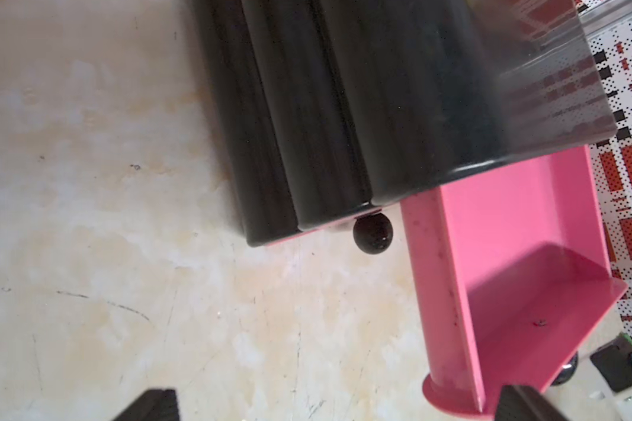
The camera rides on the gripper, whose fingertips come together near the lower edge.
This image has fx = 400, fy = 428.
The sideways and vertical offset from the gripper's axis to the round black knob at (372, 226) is 3cm right and 7cm down.
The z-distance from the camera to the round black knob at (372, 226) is 30cm.
